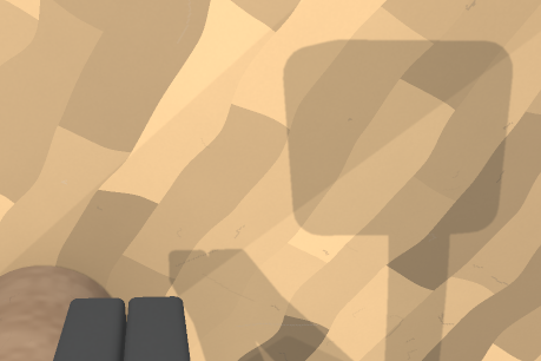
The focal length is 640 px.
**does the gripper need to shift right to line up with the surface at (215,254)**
yep

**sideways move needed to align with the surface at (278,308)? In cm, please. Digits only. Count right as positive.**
+3.9

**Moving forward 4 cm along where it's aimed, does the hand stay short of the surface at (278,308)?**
yep

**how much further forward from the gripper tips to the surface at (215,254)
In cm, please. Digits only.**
5.4

